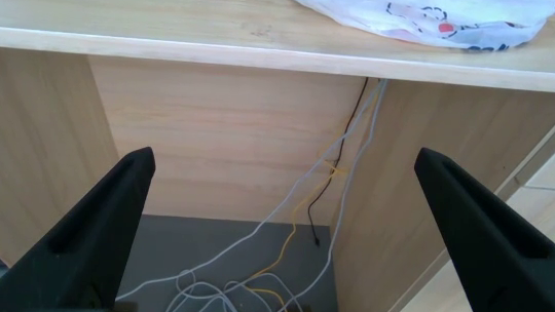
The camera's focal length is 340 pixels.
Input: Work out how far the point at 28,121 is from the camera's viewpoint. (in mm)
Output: 642 mm
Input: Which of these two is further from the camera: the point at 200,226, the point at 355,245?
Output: the point at 200,226
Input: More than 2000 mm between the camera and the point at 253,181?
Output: no
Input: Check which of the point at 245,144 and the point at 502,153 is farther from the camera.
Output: the point at 245,144
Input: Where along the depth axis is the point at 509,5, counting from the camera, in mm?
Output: 348 mm
